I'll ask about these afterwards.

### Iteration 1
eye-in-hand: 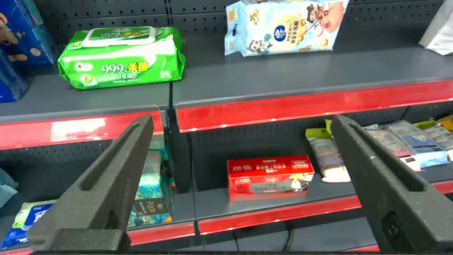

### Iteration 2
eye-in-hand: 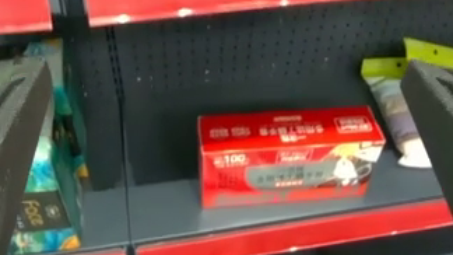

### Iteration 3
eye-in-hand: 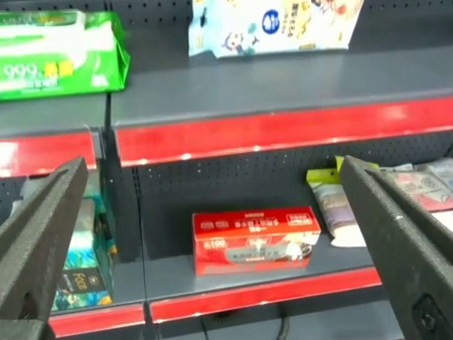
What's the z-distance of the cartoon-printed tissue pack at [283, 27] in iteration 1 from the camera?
About 463 mm
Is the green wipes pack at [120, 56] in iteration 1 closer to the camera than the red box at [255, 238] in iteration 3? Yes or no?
Yes
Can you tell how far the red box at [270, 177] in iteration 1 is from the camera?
About 635 mm
